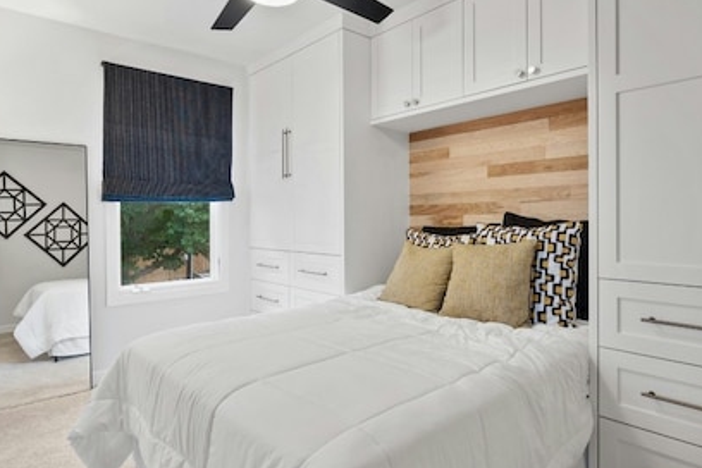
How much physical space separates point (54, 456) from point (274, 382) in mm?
1650

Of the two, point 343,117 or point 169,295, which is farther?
point 169,295

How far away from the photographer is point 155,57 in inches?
138

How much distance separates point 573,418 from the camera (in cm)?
183

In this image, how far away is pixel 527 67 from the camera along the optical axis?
7.79ft

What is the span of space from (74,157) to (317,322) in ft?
7.22

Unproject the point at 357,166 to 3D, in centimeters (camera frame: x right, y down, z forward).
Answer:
(4, -47, 317)

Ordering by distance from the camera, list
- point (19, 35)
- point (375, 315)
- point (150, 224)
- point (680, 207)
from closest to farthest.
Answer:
point (680, 207), point (375, 315), point (19, 35), point (150, 224)

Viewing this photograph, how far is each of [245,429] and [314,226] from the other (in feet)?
7.03

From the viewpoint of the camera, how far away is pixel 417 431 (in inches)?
48.8

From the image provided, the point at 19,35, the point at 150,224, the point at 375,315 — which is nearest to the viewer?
the point at 375,315

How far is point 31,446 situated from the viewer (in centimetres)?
246

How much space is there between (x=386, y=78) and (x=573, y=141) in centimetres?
125

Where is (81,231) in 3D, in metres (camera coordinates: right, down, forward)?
(-1.87, -0.02, 3.20)

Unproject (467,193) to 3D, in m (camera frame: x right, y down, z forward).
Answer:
(0.76, -0.27, 3.10)

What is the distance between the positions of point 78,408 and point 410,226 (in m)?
2.52

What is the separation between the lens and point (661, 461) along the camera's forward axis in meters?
1.83

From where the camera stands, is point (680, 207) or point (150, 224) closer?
point (680, 207)

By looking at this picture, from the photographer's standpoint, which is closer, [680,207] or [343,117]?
[680,207]

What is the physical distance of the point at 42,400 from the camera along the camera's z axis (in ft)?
10.0

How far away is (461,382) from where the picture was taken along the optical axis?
1525 mm

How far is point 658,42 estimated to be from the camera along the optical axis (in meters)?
1.77

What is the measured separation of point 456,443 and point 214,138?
125 inches
